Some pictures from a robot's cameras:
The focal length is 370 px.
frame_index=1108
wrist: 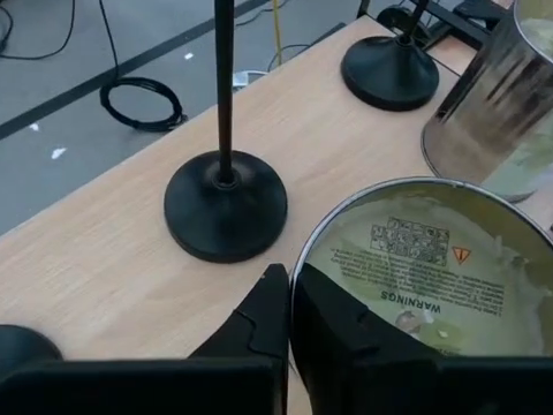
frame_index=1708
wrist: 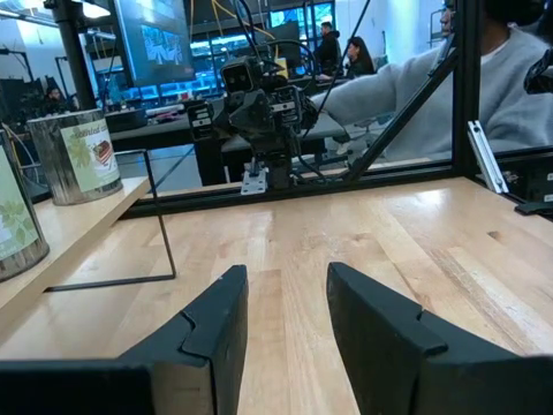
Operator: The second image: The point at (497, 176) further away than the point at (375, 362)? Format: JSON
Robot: {"value": true}
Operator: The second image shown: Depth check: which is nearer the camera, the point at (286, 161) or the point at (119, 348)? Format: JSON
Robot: {"value": "point at (119, 348)"}
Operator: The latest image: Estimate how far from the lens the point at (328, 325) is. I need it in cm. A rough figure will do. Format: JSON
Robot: {"value_cm": 37}
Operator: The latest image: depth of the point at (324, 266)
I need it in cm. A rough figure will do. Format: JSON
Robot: {"value_cm": 49}
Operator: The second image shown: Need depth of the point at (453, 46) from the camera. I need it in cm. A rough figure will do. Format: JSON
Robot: {"value_cm": 71}
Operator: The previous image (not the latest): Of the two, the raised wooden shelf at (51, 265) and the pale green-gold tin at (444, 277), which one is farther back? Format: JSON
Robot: {"value": "raised wooden shelf"}
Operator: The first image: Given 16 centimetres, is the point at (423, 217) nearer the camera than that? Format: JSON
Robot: {"value": true}
